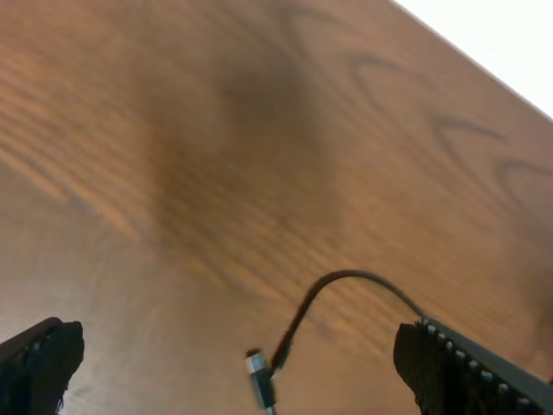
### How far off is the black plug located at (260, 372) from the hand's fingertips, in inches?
8.6in

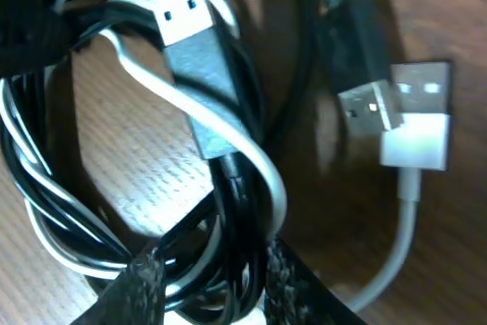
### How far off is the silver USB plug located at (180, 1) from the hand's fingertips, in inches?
3.0in

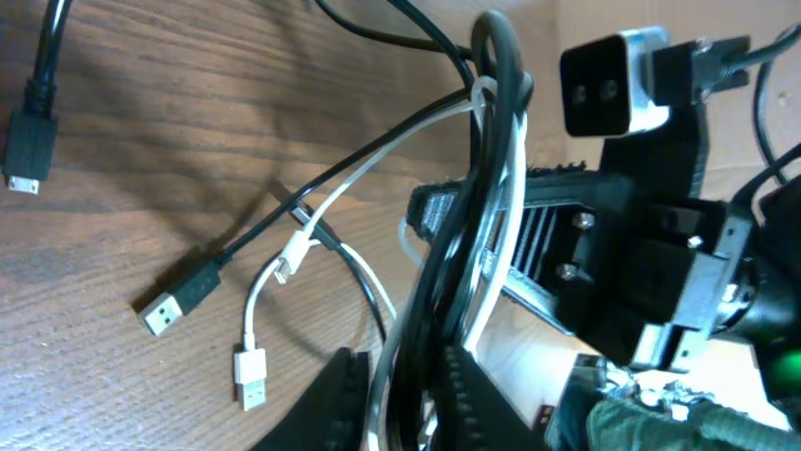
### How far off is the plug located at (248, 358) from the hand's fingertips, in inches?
5.0in

